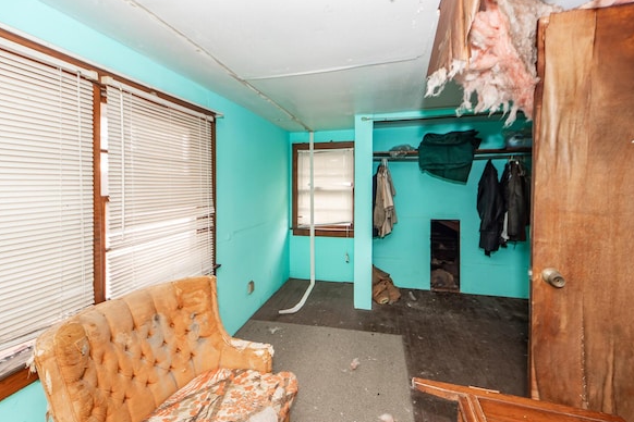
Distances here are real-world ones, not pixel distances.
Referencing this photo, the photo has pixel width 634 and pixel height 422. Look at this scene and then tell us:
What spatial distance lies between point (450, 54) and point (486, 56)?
126 mm

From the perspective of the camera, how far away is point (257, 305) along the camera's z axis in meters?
2.89

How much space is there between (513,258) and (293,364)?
3012 millimetres

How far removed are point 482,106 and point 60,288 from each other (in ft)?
6.79

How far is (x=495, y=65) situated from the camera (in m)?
0.85

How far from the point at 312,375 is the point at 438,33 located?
2.34 m

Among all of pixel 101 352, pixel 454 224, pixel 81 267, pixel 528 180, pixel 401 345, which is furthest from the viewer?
pixel 454 224

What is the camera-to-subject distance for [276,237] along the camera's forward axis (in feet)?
11.1

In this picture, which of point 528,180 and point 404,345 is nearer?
point 404,345

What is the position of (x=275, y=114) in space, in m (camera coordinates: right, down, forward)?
(-0.47, -1.12, 2.78)

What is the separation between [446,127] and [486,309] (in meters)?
2.30

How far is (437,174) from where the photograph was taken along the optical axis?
294 centimetres

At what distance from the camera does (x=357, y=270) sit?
2882 mm

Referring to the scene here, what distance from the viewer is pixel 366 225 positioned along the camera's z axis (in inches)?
111

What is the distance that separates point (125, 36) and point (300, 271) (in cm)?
326

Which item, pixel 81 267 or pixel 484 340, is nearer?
pixel 81 267

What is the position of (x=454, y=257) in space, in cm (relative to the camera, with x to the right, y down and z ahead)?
(189, 63, 319)

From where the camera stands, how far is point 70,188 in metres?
1.19

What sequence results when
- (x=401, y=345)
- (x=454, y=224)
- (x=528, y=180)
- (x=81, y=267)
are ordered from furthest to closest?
1. (x=454, y=224)
2. (x=528, y=180)
3. (x=401, y=345)
4. (x=81, y=267)

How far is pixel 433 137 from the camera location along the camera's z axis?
279 centimetres

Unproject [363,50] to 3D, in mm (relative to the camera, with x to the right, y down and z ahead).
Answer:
(289, -983, 1440)

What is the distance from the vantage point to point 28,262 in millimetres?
1066
